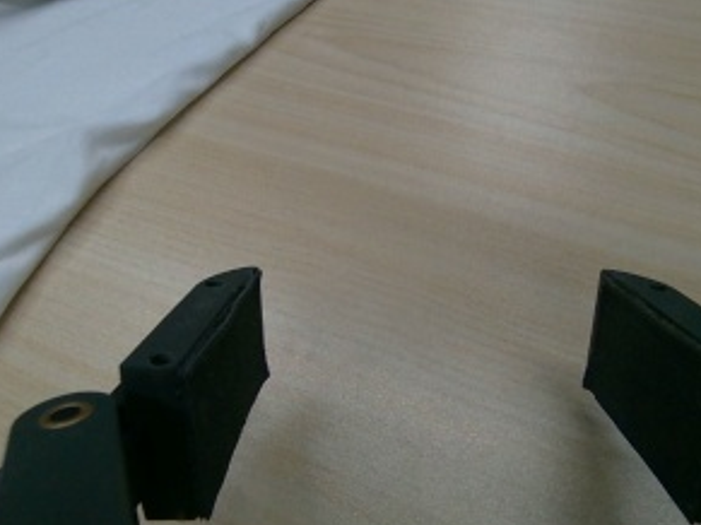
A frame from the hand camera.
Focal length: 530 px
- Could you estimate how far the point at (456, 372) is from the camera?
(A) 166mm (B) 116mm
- B
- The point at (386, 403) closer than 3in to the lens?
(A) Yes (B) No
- B
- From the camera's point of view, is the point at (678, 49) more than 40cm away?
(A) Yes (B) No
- B
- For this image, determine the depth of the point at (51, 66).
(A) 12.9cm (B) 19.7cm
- B
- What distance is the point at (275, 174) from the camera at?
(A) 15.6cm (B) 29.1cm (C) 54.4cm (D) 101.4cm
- A
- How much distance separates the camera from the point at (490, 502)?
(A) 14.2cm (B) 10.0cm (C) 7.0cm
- B
